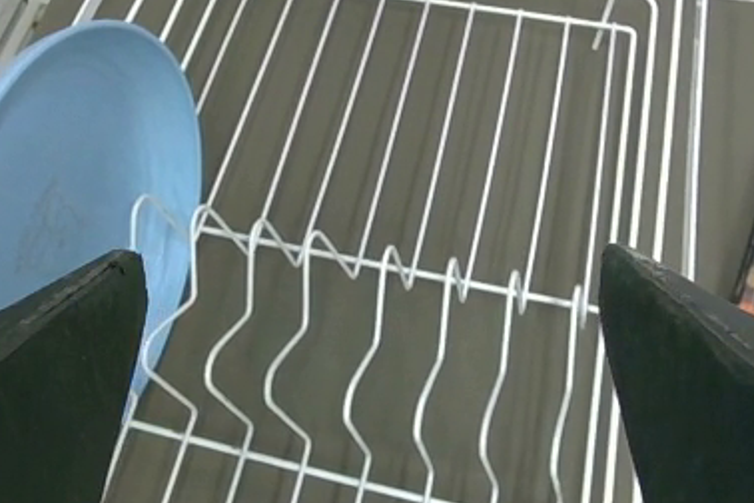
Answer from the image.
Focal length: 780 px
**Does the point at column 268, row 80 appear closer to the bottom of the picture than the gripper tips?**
no

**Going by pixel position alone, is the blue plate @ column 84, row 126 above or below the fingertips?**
above

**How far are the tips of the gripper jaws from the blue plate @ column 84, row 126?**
~23.6 cm

